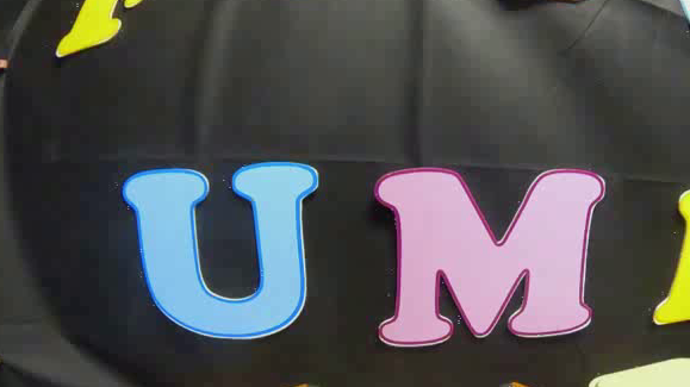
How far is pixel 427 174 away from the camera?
0.532 metres

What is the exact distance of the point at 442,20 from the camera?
0.546m

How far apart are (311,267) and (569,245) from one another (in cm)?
39.6

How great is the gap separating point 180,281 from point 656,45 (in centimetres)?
97.2

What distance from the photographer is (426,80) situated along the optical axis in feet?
1.775

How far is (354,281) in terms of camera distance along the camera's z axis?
54.7cm

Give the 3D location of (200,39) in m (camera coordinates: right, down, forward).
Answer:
(-0.259, -0.302, 0.585)

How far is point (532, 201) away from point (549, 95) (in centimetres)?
19.6

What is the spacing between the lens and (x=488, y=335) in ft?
1.727

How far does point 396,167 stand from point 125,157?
45.6 cm

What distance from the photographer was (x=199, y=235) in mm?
561

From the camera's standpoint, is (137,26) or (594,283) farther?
(137,26)

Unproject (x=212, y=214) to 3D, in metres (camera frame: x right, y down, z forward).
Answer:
(-0.203, 0.034, 0.560)

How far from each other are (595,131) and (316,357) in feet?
2.011

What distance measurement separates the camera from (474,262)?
0.526m

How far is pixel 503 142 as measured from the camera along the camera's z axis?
1.715 ft

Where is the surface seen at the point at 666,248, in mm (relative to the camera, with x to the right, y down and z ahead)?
(544, 97, 477)

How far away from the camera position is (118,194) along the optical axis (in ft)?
1.901

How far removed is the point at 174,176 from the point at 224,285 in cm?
20.6
